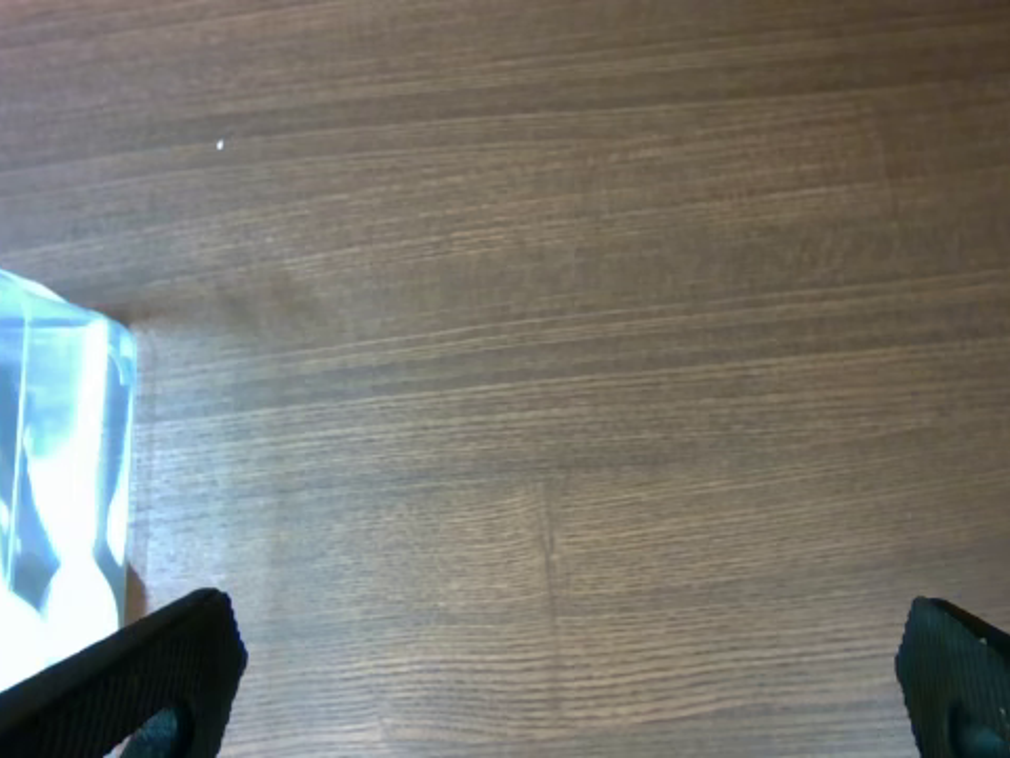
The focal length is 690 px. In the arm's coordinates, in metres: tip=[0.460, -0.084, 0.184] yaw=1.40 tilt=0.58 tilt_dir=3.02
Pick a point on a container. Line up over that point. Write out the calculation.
Container: at (15, 358)
Going straight down, the gripper lands at: (584, 529)
Offset right in the picture ≈ -0.260 m
Offset up in the picture ≈ 0.072 m
Picture right, in the arm's axes = (cos(yaw), sin(yaw)) = (cos(1.40), sin(1.40)) = (0.170, 0.985)
Picture up, in the arm's axes = (-sin(yaw), cos(yaw)) = (-0.985, 0.170)
Move = offset right * picture right + offset up * picture up = -0.260 * (0.170, 0.985) + 0.072 * (-0.985, 0.170) = (-0.115, -0.244) m
Target = tip + move = (0.460, -0.084) + (-0.115, -0.244) = (0.345, -0.328) m
Distance to move = sqrt((-0.115)^2 + (-0.244)^2) = 0.270 m
Lined up already (within 0.02 m)? 0.270 >= 0.02, so no
